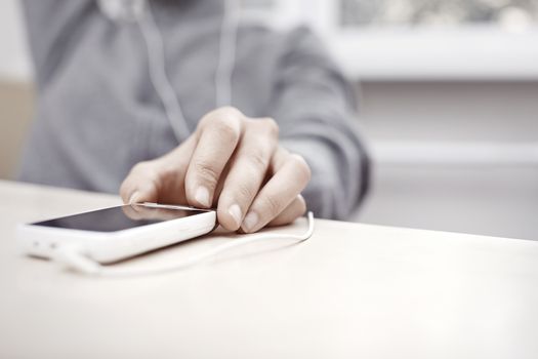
Has the white cable at pixel 196,260 got more than 30 in of space between it and the camera?

no

The phone screen at pixel 120,218 is how far from the camera in inches? Roughly is fine.

Its depth is about 16 in.

Which one is less deep in the scene, the white smartphone at pixel 116,232 or point 232,233?

The white smartphone at pixel 116,232 is in front.

